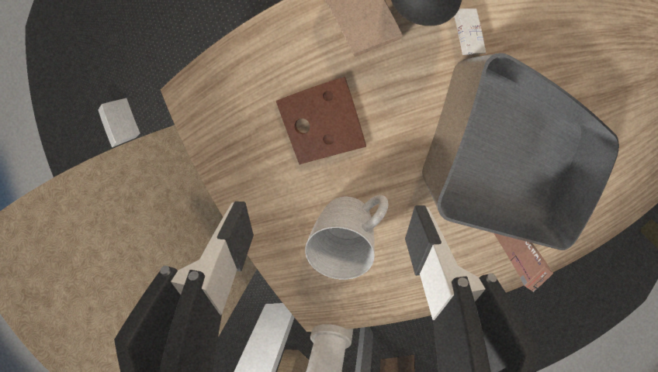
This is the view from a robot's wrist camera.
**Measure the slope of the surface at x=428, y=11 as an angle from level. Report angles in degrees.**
53

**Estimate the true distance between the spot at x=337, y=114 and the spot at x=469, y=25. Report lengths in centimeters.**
18

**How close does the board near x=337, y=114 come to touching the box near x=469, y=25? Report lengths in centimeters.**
14

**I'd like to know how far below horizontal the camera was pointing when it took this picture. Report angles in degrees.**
64

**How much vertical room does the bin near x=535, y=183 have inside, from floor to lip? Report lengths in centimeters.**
8

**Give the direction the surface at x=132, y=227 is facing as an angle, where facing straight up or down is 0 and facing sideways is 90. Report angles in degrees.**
90

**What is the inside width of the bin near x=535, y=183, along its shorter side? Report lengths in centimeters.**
16

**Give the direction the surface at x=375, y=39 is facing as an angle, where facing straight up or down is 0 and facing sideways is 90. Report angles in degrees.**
1

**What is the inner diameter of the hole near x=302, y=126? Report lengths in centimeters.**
2

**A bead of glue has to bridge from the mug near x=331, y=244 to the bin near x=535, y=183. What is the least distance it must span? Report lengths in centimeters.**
5

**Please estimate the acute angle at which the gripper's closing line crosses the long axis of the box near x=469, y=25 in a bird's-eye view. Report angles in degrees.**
76

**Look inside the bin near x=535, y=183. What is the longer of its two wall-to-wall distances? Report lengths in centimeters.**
23

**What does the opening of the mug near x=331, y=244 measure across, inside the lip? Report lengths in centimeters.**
7

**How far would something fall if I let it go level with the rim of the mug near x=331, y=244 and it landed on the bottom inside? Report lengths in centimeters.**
7

